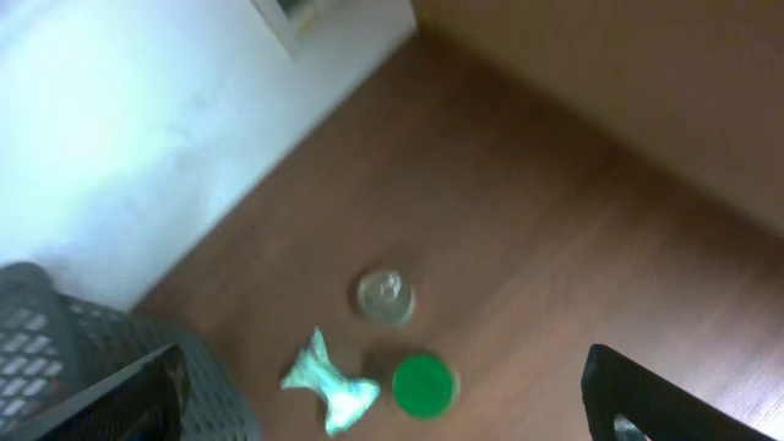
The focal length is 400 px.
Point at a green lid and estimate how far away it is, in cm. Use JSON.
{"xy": [423, 381], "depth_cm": 43.7}
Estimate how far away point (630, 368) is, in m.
0.08
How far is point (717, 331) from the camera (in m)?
0.45
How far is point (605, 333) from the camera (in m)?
0.48
